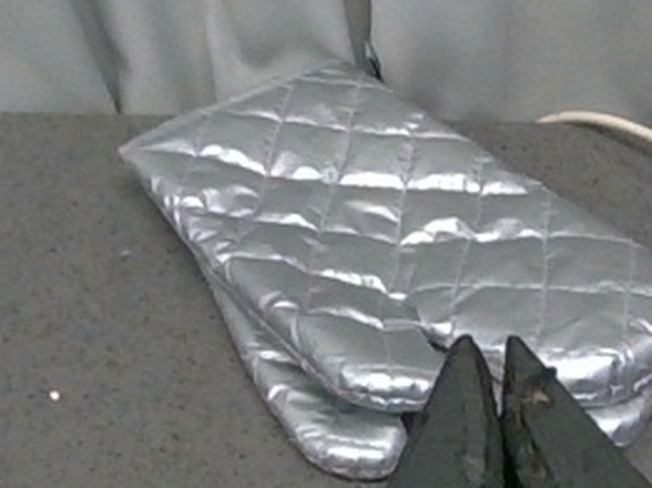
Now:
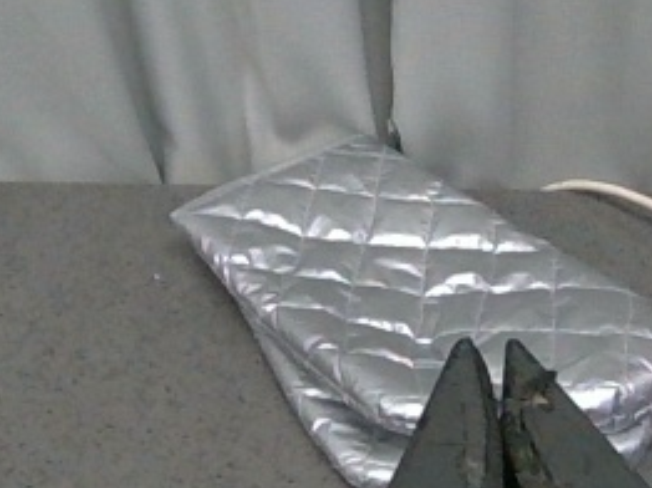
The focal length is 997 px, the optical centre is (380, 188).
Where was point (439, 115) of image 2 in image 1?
[422, 38]
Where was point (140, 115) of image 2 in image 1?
[90, 38]
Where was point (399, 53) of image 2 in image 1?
out of view
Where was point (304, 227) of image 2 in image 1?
[268, 165]
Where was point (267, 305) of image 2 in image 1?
[221, 254]
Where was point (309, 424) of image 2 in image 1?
[265, 390]
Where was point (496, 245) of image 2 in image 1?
[483, 186]
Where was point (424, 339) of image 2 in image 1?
[397, 294]
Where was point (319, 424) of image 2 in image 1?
[276, 391]
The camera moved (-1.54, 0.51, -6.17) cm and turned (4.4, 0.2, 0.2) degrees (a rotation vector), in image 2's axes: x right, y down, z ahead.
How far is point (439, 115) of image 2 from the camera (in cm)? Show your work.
In image 1: (422, 38)
Lens distortion: small
Without the rotation = (422, 38) rotated by (-4.4, -0.2, -0.2) degrees = (418, 115)
Parallax in x = 418 - 439 = -21 px
Pixels from centre = 418 - 380 = 38 px
Depth = (focal length * move right - pixels from centre * move ahead) / parallax = (997 * (-1.54) - 38 * (-6.17)) / (-21) = (-1535.38 - (-234.46)) / (-21) = -1300.92 / (-21) = 61.9 cm
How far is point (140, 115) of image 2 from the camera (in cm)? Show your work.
In image 1: (90, 38)
Lens distortion: small
Without the rotation = (90, 38) rotated by (-4.4, -0.2, -0.2) degrees = (88, 116)
Parallax in x = 88 - 140 = -52 px
Pixels from centre = 88 - 380 = -292 px
Depth = (focal length * move right - pixels from centre * move ahead) / parallax = (997 * (-1.54) - (-292) * (-6.17)) / (-52) = (-1535.38 - 1801.64) / (-52) = -3337.02 / (-52) = 64.2 cm
